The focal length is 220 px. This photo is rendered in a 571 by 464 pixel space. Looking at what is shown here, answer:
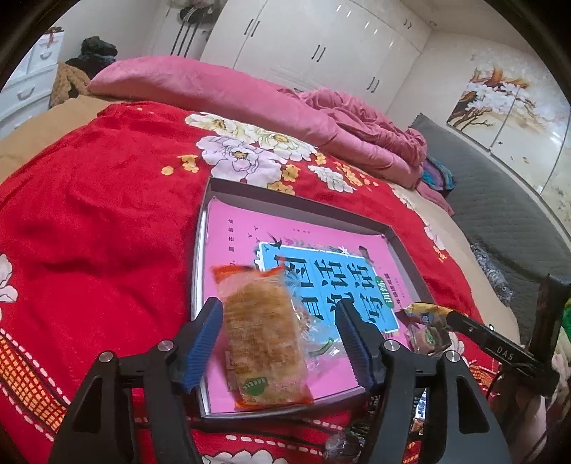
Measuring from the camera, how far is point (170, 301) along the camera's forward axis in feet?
0.48

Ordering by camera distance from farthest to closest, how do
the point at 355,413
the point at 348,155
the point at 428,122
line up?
the point at 428,122 > the point at 348,155 > the point at 355,413

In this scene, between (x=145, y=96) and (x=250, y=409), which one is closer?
(x=250, y=409)

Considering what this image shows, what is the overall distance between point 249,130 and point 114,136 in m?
0.30

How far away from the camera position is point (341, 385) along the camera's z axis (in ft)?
0.51

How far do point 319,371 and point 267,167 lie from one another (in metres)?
0.30

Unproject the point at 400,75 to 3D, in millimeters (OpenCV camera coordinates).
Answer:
(1557, -2203, 1917)

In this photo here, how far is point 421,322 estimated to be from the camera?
223 millimetres

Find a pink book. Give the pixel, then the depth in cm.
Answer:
(303, 250), 25.7 cm

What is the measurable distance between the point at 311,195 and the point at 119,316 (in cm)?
31.9

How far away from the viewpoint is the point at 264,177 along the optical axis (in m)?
0.33

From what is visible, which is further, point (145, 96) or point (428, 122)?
point (428, 122)

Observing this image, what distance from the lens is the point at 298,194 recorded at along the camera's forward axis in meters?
0.35

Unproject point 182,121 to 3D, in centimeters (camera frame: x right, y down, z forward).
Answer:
(-19.9, -24.7, 36.1)

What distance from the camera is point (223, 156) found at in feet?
1.04

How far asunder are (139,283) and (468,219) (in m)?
1.74

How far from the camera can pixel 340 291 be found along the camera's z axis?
23.4 centimetres

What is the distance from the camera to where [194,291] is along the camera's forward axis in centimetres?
13.8
